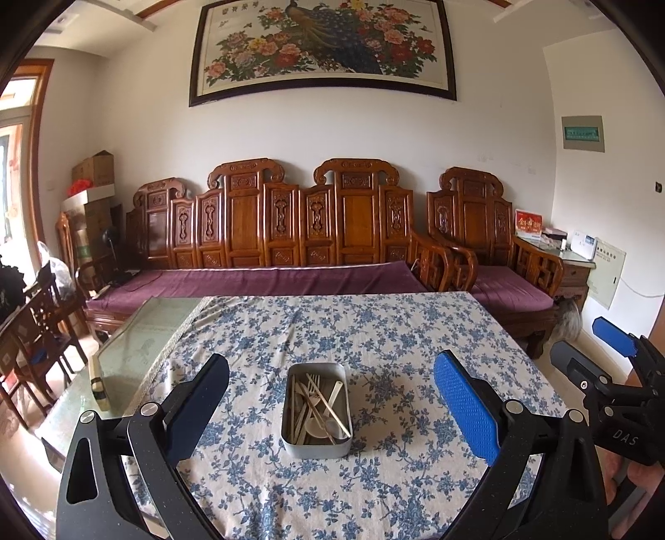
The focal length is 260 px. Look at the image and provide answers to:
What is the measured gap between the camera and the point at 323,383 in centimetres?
54.2

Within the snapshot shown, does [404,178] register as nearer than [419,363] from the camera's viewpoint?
No

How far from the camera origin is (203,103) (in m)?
1.244

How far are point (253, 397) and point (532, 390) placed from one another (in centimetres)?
67.8

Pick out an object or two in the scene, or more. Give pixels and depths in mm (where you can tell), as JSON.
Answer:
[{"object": "metal tin", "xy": [317, 409], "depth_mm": 462}, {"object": "whole peacock painting", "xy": [322, 46]}, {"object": "flowered tablecloth", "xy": [374, 332], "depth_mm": 728}]

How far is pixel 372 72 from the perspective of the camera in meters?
1.192

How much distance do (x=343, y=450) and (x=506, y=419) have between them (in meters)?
0.385

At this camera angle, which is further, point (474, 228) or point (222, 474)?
point (474, 228)

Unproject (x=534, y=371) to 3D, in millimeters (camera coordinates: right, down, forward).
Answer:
(556, 244, 506)

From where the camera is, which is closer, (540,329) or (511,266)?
(540,329)

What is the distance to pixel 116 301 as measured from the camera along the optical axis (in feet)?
3.531

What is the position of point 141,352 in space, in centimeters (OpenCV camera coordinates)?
(-58.2, 21.4, 60.0)

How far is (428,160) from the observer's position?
1.441 meters

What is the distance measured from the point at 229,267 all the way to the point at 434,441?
1.486 m

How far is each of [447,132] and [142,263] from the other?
2347mm

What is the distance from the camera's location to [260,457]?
369 millimetres

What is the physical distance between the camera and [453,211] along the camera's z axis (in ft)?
4.898

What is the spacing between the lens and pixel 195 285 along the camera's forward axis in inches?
51.03
